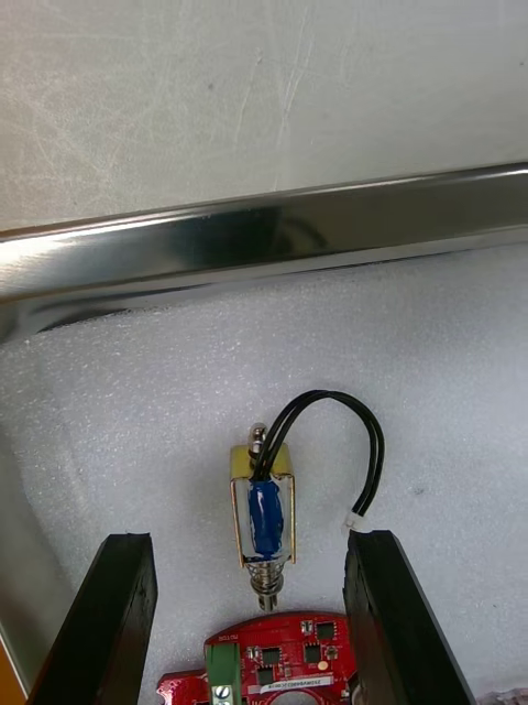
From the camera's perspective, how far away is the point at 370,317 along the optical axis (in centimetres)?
11.1

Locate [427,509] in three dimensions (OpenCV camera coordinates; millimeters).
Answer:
(53, 51, 130)

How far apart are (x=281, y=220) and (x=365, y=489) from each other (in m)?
0.083

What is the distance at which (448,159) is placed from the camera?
4.13 inches

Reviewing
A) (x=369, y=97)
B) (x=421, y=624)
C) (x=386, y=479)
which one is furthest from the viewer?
(x=386, y=479)

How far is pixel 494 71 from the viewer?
10.0cm

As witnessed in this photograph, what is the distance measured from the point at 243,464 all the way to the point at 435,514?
2.56 inches

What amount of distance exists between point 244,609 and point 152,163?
13.2 cm

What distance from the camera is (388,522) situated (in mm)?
130

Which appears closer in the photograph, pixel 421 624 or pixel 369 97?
pixel 421 624

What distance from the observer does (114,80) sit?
0.095 metres

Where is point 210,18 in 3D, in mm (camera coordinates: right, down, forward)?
(-9, -70, 93)

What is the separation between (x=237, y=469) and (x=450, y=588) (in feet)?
0.294

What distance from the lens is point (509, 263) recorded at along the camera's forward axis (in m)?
0.110

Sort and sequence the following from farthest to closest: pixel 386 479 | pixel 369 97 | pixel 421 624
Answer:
pixel 386 479
pixel 369 97
pixel 421 624

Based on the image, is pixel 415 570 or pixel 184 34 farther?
pixel 415 570

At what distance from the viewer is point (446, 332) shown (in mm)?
114

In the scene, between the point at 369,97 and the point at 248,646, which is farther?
the point at 248,646

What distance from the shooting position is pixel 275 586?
12.3 centimetres

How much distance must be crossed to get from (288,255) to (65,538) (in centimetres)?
10.3

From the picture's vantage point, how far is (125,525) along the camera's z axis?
0.124m

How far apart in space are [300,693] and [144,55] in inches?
7.48

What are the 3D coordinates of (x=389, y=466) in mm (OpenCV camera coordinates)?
(39, 36, 124)
